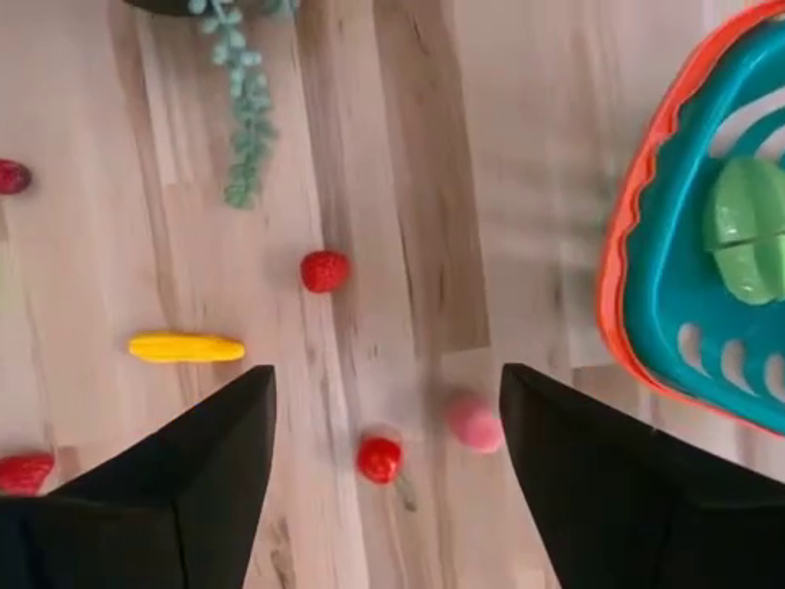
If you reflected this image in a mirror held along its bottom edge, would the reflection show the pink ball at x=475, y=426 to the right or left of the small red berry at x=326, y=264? right
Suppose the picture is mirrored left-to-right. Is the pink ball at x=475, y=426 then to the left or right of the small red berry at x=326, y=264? left
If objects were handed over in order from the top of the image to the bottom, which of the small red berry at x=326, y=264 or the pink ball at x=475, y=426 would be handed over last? the pink ball
